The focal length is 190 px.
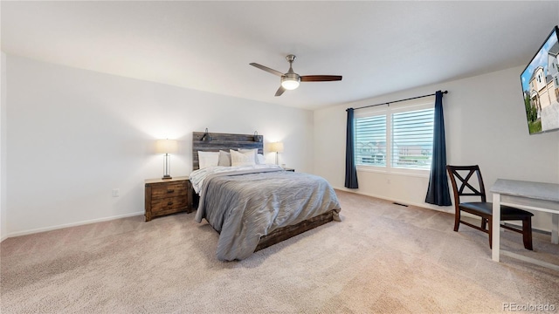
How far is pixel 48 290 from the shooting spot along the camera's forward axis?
158cm

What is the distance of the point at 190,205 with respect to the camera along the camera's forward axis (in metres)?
3.48

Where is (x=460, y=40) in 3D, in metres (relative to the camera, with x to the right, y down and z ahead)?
(2.11, -1.36, 2.20)

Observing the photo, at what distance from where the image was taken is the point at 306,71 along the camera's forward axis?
3051 mm

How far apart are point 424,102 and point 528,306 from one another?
3.43m

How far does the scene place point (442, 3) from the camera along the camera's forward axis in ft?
5.42

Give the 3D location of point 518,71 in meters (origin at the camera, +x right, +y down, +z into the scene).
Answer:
(3.60, -1.30, 2.85)

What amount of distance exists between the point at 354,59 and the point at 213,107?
2.98 metres

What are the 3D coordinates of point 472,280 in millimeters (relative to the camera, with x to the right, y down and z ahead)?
(1742, 1118, 1707)

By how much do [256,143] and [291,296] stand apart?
12.0 feet

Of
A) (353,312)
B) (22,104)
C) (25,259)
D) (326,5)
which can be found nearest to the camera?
(353,312)

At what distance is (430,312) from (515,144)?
10.6 ft

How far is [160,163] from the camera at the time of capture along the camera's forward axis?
3652 millimetres

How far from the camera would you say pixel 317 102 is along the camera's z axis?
16.6 ft

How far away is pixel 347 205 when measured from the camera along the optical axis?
13.0 feet

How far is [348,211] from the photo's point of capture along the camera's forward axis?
358cm

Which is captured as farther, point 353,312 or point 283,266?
point 283,266

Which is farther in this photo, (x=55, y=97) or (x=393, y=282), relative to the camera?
(x=55, y=97)

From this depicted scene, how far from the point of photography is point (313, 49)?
2.37m

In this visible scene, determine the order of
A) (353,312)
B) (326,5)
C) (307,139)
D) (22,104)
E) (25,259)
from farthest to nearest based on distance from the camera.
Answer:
(307,139)
(22,104)
(25,259)
(326,5)
(353,312)

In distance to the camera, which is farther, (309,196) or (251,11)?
(309,196)

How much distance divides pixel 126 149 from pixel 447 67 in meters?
5.46

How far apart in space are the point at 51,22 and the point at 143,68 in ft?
3.50
